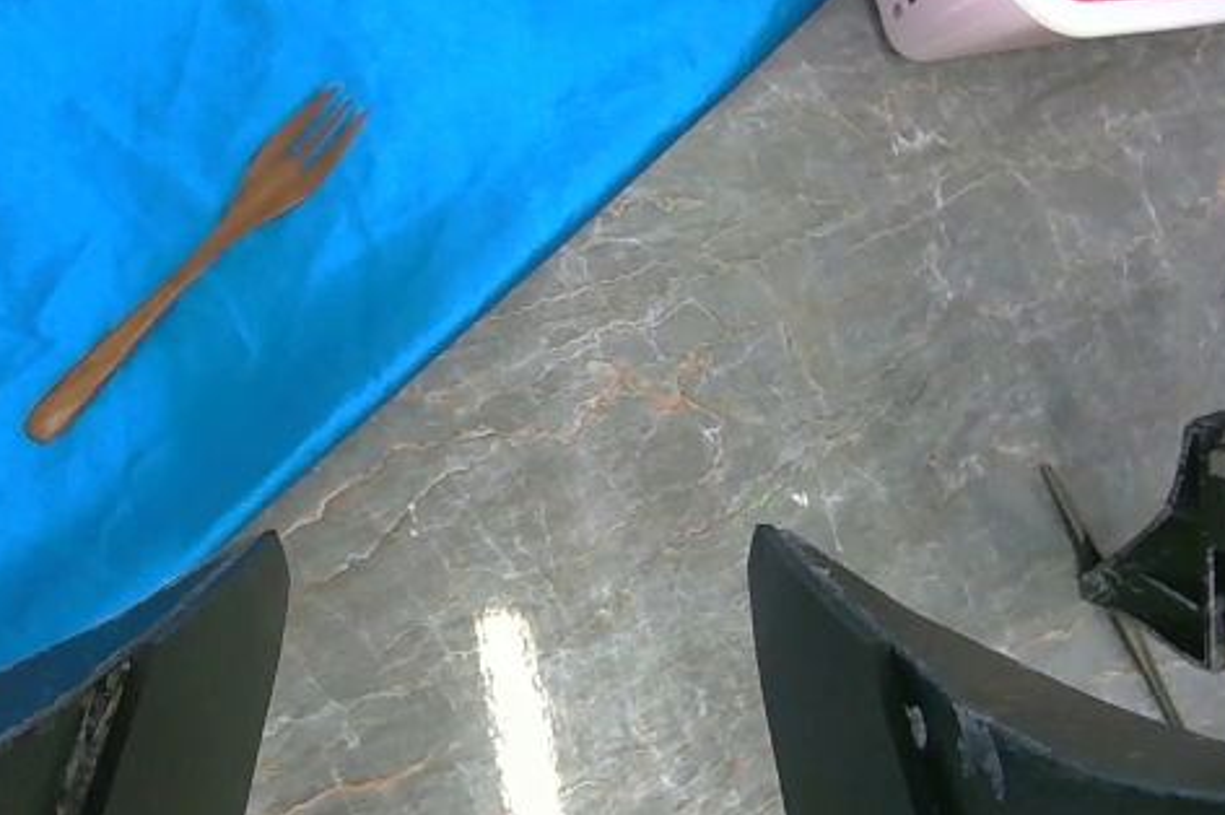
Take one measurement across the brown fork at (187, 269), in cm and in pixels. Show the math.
Physical span: about 16.4 cm
Endpoints: (27, 430), (351, 106)
Span in pixels = sqrt((351 - 27)^2 + (430 - 106)^2) = 458 px
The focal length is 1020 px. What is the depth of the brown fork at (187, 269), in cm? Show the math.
Depth = focal length * physical span / span in pixels = 1020 * 16.4 / 458 = 36.5 cm
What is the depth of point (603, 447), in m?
0.40
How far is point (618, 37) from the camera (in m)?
0.42
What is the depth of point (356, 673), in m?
0.36
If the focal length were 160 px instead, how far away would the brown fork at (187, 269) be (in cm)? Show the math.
Depth = focal length * physical span / span in pixels = 160 * 16.4 / 458 = 5.7 cm
